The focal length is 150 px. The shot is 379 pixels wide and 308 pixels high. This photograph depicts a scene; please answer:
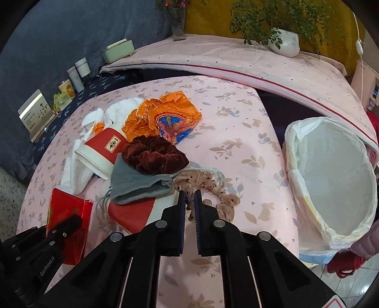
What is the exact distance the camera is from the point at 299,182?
148mm

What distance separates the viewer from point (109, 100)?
0.404m

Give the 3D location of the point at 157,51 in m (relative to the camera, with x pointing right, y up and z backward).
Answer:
(-0.175, 0.575, -0.614)

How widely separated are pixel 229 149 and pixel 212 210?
13.7cm

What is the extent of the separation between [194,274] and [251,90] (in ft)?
1.289

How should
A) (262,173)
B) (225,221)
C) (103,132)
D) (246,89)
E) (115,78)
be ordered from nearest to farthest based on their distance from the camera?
(225,221), (262,173), (103,132), (246,89), (115,78)

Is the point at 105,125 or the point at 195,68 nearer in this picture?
the point at 105,125

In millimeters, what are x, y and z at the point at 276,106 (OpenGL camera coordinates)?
(246, 151, -351)

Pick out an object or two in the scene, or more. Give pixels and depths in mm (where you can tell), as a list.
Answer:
- crumpled orange plastic wrapper [166,118]: 243 mm
- pink floral tabletop [237,141]: 223 mm
- grey drawstring pouch [137,183]: 148 mm
- maroon velvet scrunchie [153,156]: 164 mm
- white-lined round bin [331,180]
- beige dotted fabric scrunchie [212,189]: 177 mm

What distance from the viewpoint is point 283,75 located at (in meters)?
0.294

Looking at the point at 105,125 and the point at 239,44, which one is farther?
the point at 239,44

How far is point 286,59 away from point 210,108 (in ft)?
1.629

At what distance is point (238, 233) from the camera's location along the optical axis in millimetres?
68

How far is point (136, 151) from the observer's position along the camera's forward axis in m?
0.173

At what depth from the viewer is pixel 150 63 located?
18.89 inches

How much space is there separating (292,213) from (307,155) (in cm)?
22.3

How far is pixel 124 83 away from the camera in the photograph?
2.132ft

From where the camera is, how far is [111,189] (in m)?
0.142
